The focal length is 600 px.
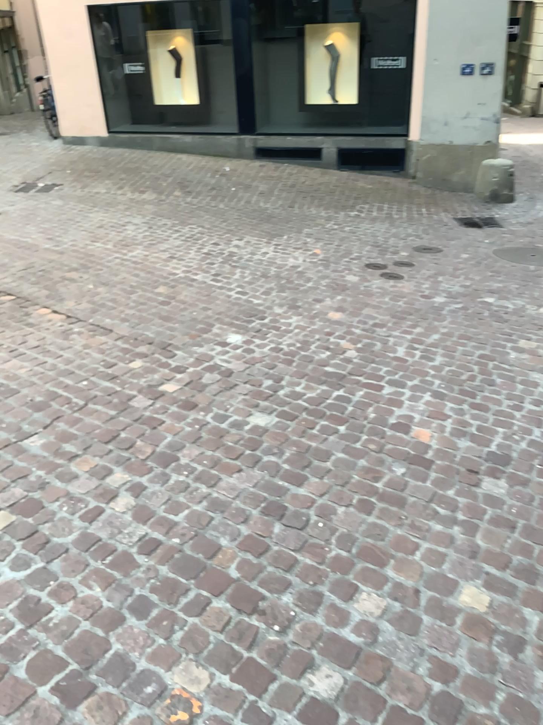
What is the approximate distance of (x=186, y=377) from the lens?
3.28 metres

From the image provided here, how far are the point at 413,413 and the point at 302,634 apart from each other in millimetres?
1461

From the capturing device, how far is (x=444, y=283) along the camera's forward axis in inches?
190

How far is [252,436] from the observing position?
275 cm

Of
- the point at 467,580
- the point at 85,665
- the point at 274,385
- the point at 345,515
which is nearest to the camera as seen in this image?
the point at 85,665

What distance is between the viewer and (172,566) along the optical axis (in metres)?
1.99

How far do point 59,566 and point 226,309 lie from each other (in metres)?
2.54

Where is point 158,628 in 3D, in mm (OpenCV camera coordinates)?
(-326, 797, 1760)

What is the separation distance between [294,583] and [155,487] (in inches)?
28.2

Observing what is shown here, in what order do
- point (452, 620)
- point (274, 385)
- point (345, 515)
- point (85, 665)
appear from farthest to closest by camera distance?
point (274, 385) → point (345, 515) → point (452, 620) → point (85, 665)

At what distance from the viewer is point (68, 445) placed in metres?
2.62

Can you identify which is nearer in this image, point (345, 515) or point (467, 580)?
point (467, 580)

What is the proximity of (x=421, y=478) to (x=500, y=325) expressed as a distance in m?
1.93

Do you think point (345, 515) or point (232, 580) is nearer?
point (232, 580)

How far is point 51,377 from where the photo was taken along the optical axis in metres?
3.22

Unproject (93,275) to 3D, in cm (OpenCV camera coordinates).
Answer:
(-139, -63, 477)

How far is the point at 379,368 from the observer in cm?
344

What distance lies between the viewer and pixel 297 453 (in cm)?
264

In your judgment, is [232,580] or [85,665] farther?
[232,580]

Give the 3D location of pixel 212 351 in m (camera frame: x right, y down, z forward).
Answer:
(-0.35, -0.02, 3.61)

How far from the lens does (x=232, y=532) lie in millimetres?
2154

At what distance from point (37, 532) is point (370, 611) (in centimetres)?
116

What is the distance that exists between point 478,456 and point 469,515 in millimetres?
437
